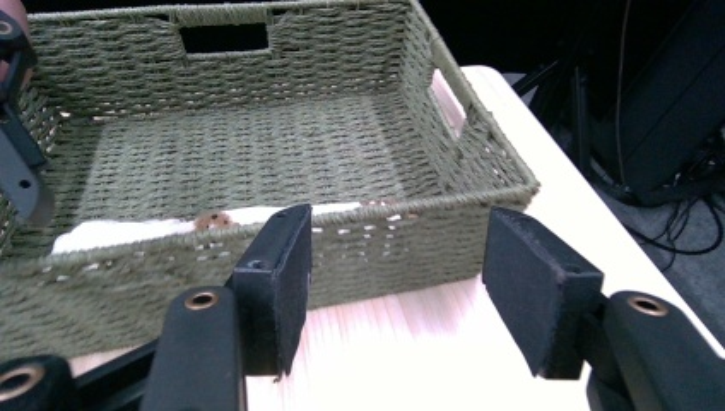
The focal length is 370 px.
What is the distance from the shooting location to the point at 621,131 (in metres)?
1.183

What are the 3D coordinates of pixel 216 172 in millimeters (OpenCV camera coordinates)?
(-144, -33, 368)

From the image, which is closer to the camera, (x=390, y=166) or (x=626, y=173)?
(x=390, y=166)

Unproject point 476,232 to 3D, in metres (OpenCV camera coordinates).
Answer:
(0.075, 0.018, 0.245)

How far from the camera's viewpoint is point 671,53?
3.252 feet

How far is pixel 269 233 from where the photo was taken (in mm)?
84

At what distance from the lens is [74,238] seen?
291 millimetres

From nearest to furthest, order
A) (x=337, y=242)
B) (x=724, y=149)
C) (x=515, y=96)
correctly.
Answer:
(x=337, y=242)
(x=515, y=96)
(x=724, y=149)

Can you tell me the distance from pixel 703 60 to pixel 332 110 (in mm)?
1048

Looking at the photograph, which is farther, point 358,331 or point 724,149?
point 724,149

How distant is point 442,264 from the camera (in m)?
0.273

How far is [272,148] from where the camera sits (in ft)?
1.284

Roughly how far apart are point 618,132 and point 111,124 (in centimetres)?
136.1

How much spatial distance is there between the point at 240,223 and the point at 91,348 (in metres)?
0.135

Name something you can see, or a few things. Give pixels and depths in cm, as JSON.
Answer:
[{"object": "cloth", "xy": [129, 230], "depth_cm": 30.3}]

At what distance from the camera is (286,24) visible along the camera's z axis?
36.8 cm

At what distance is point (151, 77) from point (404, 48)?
26.8 centimetres

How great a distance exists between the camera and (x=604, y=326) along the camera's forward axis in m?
0.067
